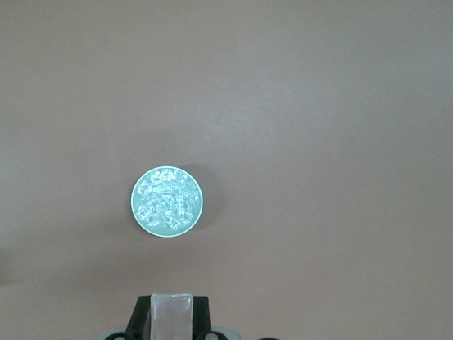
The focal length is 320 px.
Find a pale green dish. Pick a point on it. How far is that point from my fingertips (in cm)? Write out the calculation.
Where the fingertips would meet: pixel (172, 313), depth ≈ 16.4 cm
Pale green dish: pixel (135, 202), depth ≈ 60.0 cm
Ahead = object depth − fingertip depth = 60.0 − 16.4 = 43.6 cm
Right of the fingertips ≈ -9.9 cm
Down from the fingertips ≈ -5.1 cm
Straight-line distance = √(ahead² + right² + down²) = √(43.6² + (-9.9)² + (-5.1)²) = 45.0 cm
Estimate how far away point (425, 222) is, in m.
0.65
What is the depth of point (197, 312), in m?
0.14
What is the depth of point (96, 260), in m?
0.66
